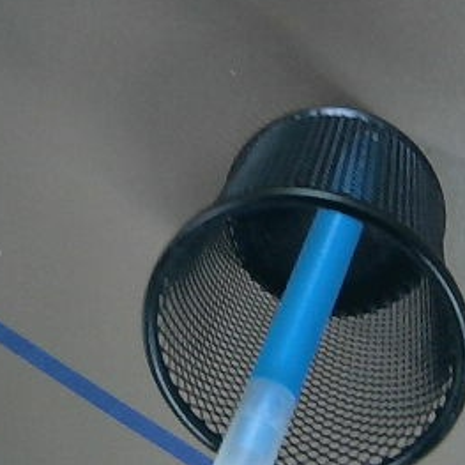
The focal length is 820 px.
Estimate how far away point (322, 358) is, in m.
0.308
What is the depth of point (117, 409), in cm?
37.4
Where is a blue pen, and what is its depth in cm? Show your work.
Location: (304, 319)
Edges: (261, 353), (308, 372)
Size in pixels = sqrt((308 - 261)^2 + (372 - 353)^2) = 51 px
Physical size ≈ 1.6 cm
Distance from the camera = focal length * physical size / size in pixels = 820 * 1.6 / 51 = 25.7 cm
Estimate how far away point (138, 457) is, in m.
0.378
